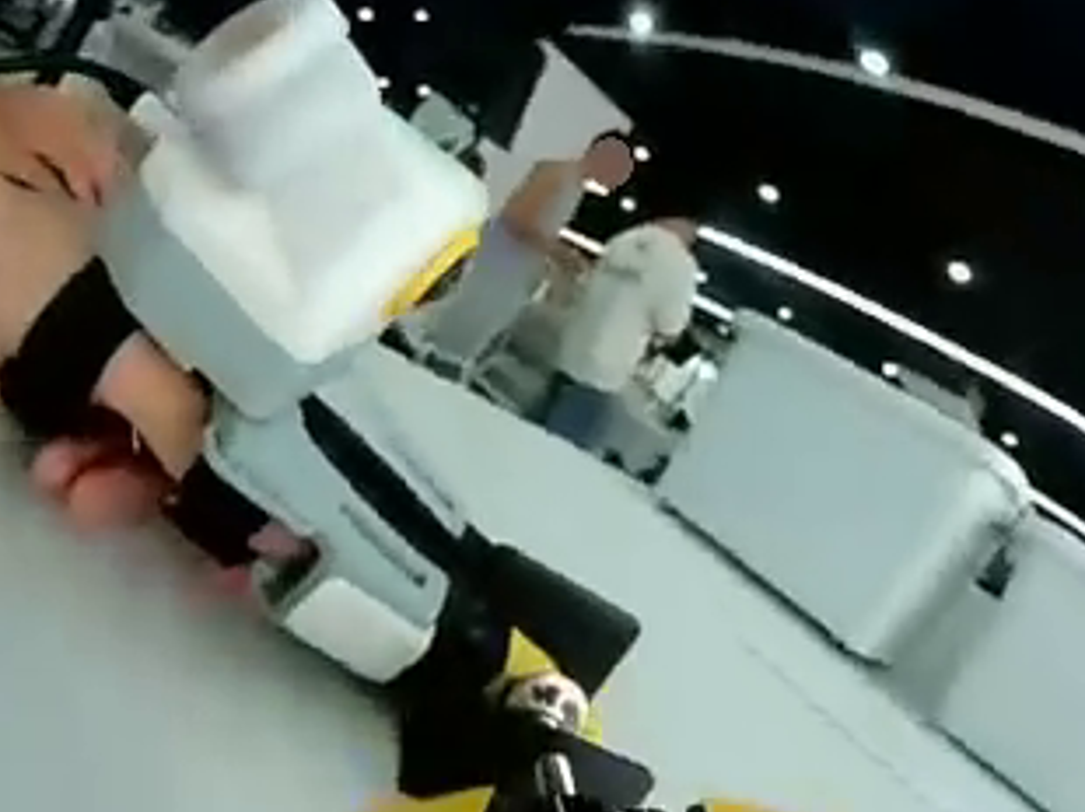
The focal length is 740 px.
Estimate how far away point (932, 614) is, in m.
0.810
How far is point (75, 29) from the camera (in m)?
0.570
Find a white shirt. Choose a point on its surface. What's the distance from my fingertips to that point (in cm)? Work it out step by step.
Where the fingertips would meet: pixel (667, 746), depth ≈ 12.8 cm
White shirt: pixel (638, 292), depth ≈ 302.7 cm
Forward = object depth - fingertip depth = 302.7 - 12.8 = 289.9 cm
Right of the fingertips ≈ 12.5 cm
Down from the fingertips ≈ -68.9 cm
Total distance = √(forward² + right² + down²) = √(289.9² + 12.5² + (-68.9)²) = 298.2 cm
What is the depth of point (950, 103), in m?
2.782
